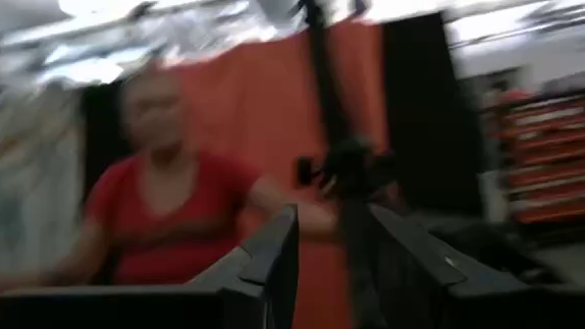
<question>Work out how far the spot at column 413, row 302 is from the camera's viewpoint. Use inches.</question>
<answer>3</answer>
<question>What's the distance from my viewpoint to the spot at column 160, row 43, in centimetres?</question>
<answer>300</answer>
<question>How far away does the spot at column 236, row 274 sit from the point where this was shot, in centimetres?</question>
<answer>6</answer>
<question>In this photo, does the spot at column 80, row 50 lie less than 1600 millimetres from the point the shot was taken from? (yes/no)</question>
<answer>no</answer>
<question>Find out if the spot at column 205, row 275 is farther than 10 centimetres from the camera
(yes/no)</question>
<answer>no</answer>
